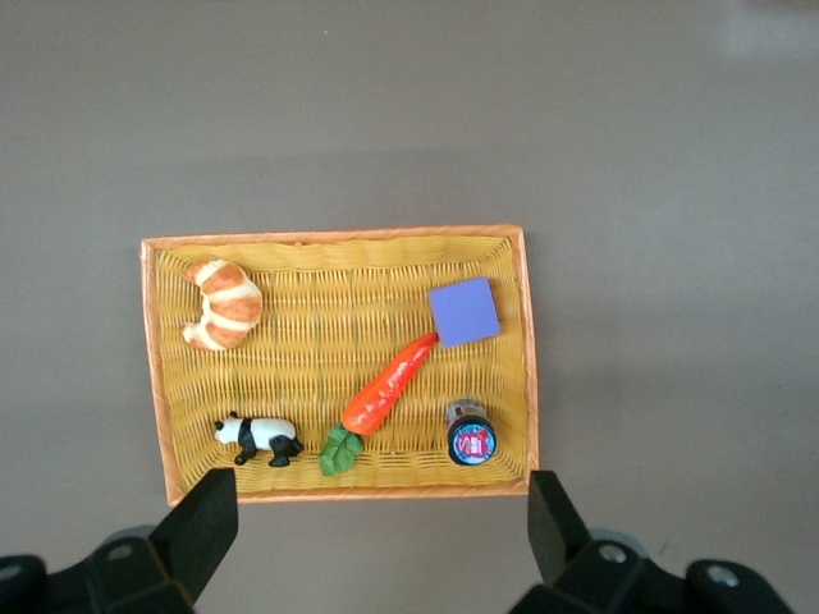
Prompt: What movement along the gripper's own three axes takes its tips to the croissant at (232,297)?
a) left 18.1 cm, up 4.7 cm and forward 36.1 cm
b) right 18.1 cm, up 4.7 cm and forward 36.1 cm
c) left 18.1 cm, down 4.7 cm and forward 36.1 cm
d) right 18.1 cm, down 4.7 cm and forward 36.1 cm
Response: a

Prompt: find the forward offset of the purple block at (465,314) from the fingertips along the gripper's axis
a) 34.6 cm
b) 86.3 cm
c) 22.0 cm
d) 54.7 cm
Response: a

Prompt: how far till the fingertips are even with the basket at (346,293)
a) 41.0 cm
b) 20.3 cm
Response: a

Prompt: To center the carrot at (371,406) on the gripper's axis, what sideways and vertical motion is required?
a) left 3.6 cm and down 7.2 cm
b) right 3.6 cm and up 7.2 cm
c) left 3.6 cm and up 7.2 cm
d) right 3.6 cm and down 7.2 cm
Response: a

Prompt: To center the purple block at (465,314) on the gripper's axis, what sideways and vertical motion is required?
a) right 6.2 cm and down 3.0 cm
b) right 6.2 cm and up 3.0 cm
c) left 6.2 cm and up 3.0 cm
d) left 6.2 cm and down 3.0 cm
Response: b

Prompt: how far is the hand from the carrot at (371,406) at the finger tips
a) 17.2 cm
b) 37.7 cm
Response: b

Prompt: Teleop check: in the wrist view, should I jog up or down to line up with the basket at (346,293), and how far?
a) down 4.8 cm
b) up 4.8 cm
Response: b

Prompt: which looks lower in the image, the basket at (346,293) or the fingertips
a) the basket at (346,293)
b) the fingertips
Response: b

